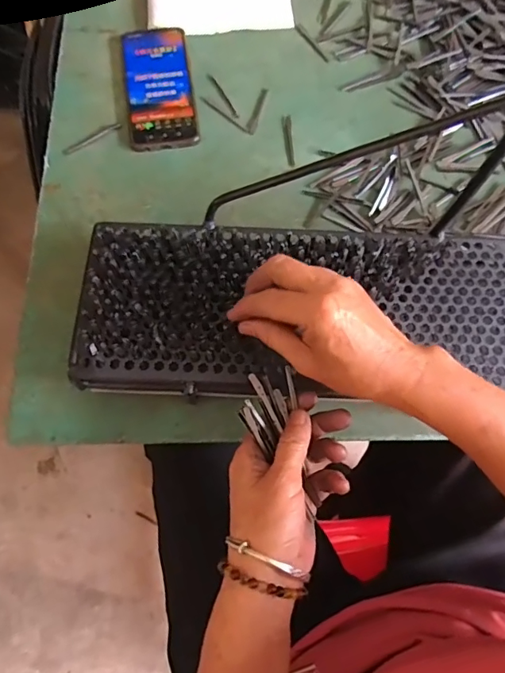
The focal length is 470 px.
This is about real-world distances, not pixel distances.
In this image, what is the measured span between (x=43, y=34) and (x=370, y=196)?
427mm

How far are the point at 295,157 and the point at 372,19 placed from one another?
23.0 centimetres

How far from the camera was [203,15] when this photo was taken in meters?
0.58

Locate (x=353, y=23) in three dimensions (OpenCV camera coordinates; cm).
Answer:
(12.6, -39.1, 58.8)

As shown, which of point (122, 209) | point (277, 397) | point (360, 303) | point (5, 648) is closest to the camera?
point (360, 303)

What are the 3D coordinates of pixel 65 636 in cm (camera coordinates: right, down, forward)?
(-36.8, 59.1, 92.7)

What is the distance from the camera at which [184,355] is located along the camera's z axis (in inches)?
14.80

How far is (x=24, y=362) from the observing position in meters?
0.44

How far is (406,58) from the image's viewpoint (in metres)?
0.57

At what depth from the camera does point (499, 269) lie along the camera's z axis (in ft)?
1.36

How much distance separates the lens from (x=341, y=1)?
0.60m

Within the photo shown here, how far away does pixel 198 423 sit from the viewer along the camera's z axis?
0.42m

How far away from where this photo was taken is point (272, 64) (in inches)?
21.97

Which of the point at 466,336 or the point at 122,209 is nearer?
the point at 466,336

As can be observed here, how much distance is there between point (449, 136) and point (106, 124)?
388mm

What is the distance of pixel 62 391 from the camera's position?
43.4 centimetres

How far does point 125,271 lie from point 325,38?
42.9cm

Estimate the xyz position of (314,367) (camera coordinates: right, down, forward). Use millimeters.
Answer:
(42, 21, 317)

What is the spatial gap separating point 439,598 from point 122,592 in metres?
0.77

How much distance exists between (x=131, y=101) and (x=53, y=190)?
13.6 centimetres

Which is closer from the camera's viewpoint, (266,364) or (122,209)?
(266,364)

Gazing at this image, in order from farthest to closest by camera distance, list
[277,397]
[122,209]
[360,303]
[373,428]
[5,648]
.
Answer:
[5,648], [122,209], [373,428], [277,397], [360,303]

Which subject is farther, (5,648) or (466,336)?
(5,648)
